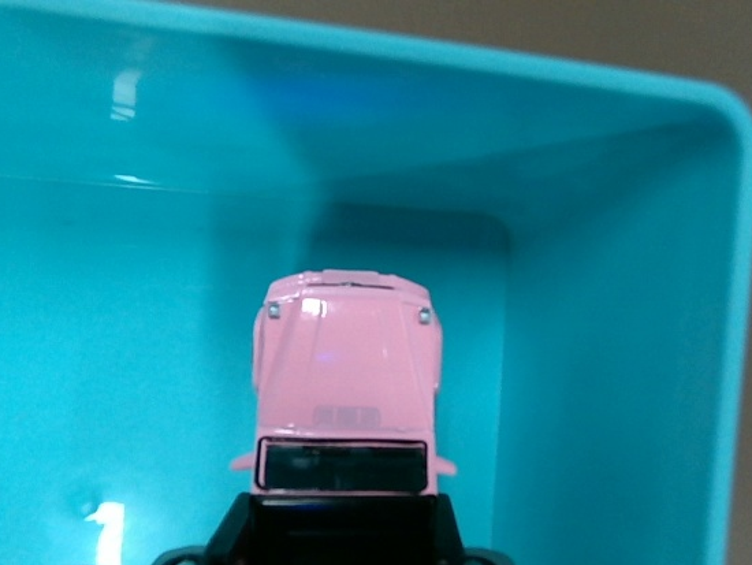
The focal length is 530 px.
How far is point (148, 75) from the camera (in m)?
0.12
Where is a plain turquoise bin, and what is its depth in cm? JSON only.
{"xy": [151, 160], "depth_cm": 17.0}
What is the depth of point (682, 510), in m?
0.14
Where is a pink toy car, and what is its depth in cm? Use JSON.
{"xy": [345, 341], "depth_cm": 13.8}
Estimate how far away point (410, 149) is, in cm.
15.8
